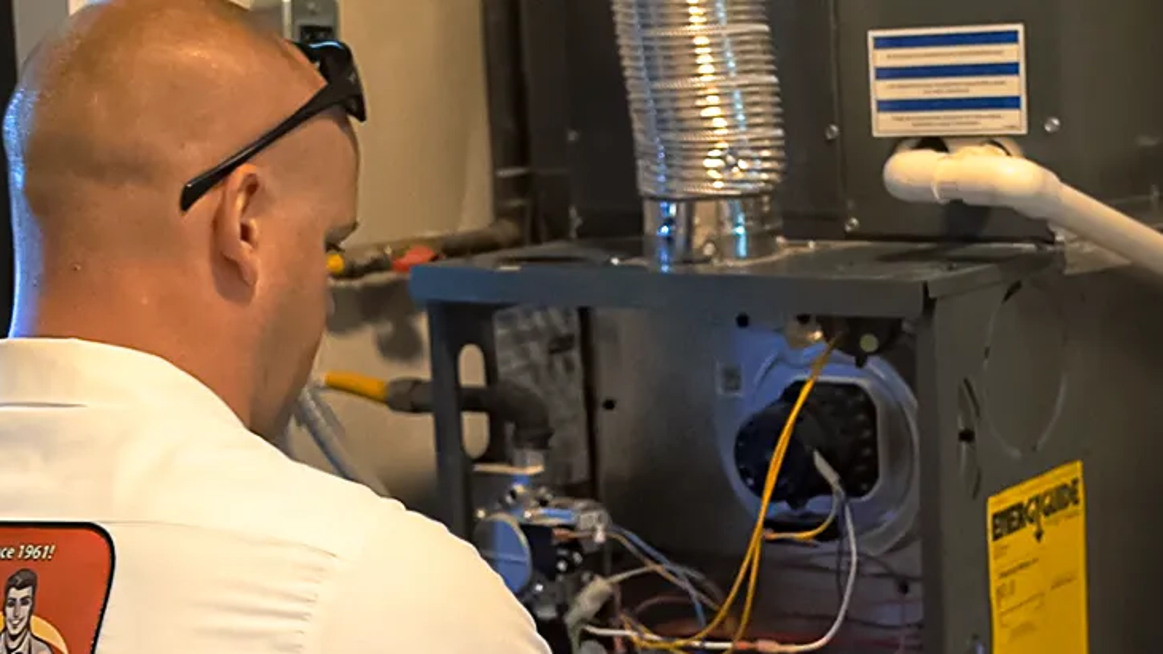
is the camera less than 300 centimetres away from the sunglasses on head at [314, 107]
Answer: yep
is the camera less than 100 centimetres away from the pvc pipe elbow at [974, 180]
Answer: nope
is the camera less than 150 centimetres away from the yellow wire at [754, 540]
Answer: nope
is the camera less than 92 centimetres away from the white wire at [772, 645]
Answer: nope
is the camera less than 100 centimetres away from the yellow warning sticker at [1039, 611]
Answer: nope
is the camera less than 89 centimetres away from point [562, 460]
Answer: nope
